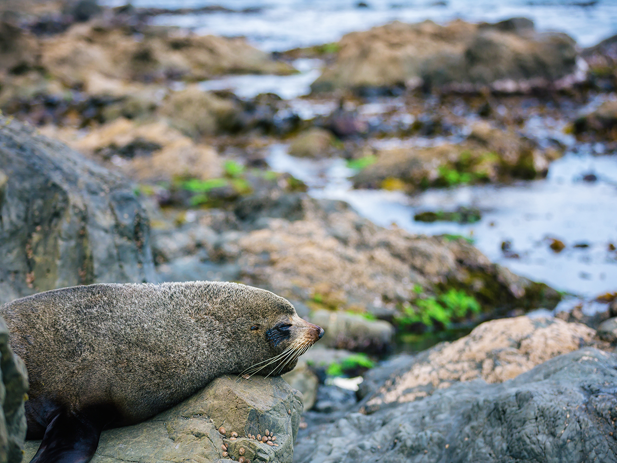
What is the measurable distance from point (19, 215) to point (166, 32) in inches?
1268

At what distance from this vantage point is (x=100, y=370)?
134 inches

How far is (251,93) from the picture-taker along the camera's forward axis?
22894 mm

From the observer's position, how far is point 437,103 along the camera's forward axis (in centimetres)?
2051

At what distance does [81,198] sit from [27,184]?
1.52 ft

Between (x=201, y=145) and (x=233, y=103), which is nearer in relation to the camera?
(x=201, y=145)

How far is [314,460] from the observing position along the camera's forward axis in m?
4.25

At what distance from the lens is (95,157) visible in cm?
1312

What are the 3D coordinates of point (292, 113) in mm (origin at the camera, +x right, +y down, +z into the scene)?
(-537, -4037, 19173)

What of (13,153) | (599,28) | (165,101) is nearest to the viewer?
(13,153)

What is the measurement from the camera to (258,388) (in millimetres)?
3793

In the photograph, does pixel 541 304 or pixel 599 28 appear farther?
pixel 599 28

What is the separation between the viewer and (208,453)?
10.8 ft

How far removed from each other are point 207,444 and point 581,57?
25129 mm

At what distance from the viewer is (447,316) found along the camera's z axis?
7873 millimetres

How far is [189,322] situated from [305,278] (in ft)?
14.7

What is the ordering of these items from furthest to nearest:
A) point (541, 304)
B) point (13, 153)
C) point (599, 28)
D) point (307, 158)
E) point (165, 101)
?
point (599, 28), point (165, 101), point (307, 158), point (541, 304), point (13, 153)

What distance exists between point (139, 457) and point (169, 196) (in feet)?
29.5

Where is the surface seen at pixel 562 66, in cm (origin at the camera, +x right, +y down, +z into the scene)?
(987, -642, 2185)

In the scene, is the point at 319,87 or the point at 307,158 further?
the point at 319,87

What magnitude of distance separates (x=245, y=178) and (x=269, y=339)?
31.3 ft

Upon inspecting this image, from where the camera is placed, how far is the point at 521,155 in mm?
13689

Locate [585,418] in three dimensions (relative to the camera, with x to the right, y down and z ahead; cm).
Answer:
(164, 111, 334)
